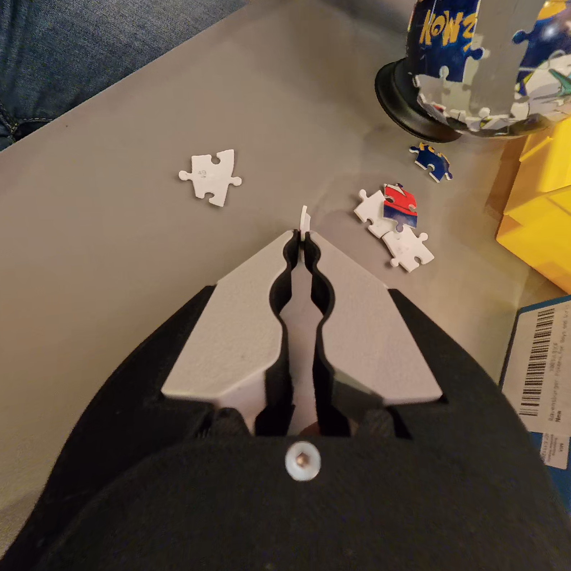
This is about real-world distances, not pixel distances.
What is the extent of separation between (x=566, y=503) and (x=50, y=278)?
0.236 meters

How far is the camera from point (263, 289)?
9.5cm

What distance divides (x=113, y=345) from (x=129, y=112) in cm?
13.7

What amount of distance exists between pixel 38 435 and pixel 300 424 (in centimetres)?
10.6

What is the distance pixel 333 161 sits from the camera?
7.70 inches

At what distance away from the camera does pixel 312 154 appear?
0.633 feet

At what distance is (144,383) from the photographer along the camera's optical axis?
0.070m

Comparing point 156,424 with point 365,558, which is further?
point 156,424

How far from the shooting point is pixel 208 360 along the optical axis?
7.4cm

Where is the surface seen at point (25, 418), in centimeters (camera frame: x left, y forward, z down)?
(10.1, 12.5, 5.1)

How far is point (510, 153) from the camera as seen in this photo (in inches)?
9.48

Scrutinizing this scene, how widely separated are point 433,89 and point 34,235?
23.2cm

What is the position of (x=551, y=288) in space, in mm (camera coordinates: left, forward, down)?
(-198, 204, 0)

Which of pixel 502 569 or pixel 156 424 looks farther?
pixel 156 424

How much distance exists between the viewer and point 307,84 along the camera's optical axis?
0.693ft

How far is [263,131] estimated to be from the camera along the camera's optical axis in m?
0.190

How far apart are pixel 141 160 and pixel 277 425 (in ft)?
0.525

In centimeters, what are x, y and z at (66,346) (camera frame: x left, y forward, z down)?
(9.4, 13.5, 2.5)

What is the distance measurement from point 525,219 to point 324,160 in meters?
0.137

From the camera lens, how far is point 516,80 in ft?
0.429
